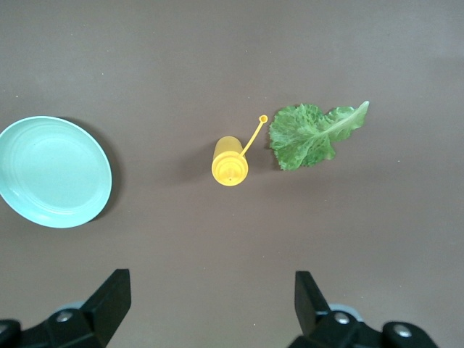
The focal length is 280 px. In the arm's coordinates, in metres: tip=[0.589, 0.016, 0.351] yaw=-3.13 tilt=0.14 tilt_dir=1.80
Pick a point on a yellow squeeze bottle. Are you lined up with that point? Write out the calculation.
Yellow squeeze bottle: at (229, 168)
Spot straight below the gripper: (219, 182)
Gap right in the picture ≈ 0.014 m
Gap up in the picture ≈ 0.019 m
Picture right, in the arm's axes = (cos(yaw), sin(yaw)) = (cos(-3.13), sin(-3.13)) = (-1.000, -0.012)
Picture up, in the arm's axes = (-sin(yaw), cos(yaw)) = (0.012, -1.000)
Move = gap right × picture right + gap up × picture up = 0.014 × (-1.000, -0.012) + 0.019 × (0.012, -1.000) = (-0.014, -0.019) m
New position = tip + move = (0.589, 0.016) + (-0.014, -0.019) = (0.575, -0.003) m
Distance to move = √((-0.014)² + (-0.019)²) = 0.024 m
Lined up (within 0.02 m)? 0.024 ≥ 0.02, so no
